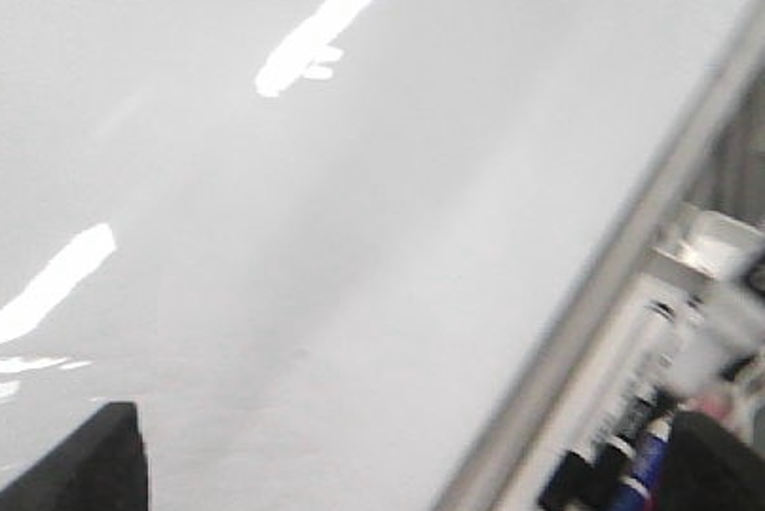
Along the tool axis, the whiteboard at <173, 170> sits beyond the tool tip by one hundred seventy-four millimetres.
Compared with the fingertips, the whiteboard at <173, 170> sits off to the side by sixty-six millimetres left.
